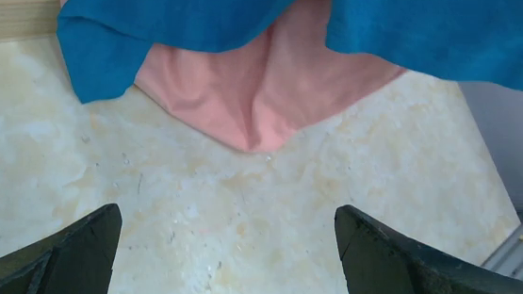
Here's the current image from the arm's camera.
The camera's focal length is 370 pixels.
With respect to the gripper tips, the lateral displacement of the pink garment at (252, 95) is 20 mm right.
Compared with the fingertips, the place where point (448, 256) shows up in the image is lower.
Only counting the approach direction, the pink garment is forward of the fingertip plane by 180 mm.
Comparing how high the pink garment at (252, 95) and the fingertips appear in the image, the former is higher.
